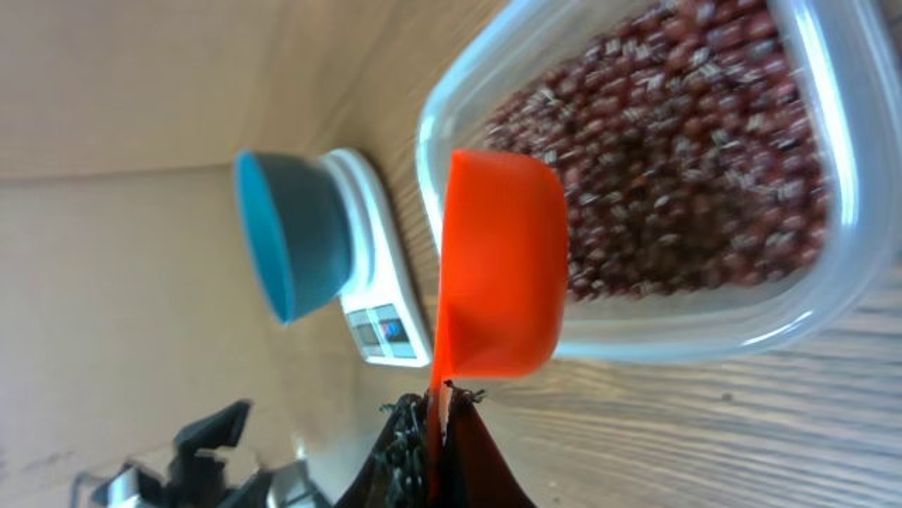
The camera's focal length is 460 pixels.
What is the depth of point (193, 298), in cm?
105.5
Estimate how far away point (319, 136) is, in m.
0.545
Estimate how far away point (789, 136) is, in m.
0.119
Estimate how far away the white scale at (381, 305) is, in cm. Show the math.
Physical span: about 21.2 cm
Opposite edges: (334, 151), (399, 365)
Span in pixels = sqrt((399 - 334)^2 + (365 - 151)^2) = 224 px
Distance = focal length * physical span / span in pixels = 460 * 21.2 / 224 = 43.5 cm
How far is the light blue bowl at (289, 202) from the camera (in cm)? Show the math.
Physical span: about 13.9 cm
Opposite edges: (271, 154), (321, 305)
Span in pixels = sqrt((321 - 271)^2 + (305 - 154)^2) = 159 px
Distance = focal length * physical span / span in pixels = 460 * 13.9 / 159 = 40.2 cm
